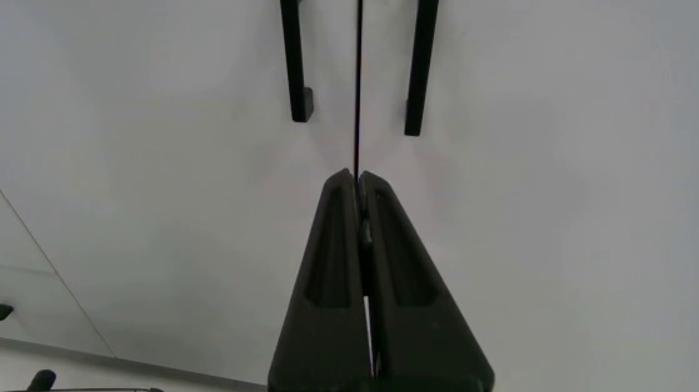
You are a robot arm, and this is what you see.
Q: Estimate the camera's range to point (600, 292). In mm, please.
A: About 393mm from the camera.
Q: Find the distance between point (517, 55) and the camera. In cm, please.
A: Somewhere near 26.1cm.
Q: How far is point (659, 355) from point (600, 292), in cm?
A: Around 12.7cm.
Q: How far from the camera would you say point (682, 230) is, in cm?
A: Around 33.5cm.
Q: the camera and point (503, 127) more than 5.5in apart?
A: Yes
